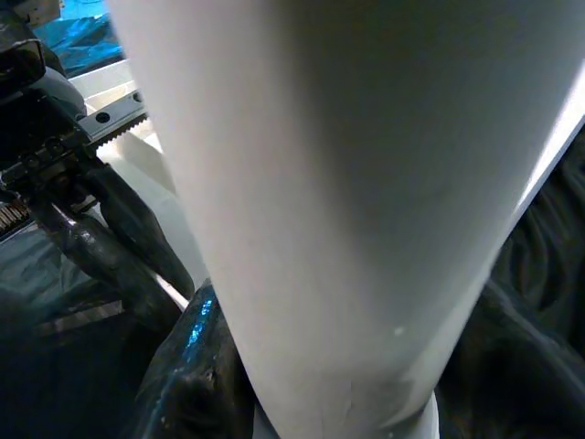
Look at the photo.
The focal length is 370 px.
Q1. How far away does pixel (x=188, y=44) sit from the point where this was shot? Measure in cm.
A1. About 4.5cm

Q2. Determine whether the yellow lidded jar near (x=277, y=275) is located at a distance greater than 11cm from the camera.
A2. I can't spot any yellow lidded jar.

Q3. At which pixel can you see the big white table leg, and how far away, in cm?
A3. (x=329, y=210), 5.4cm

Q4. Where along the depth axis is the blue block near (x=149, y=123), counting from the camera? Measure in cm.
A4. This image doesn't seem to have a blue block in it.

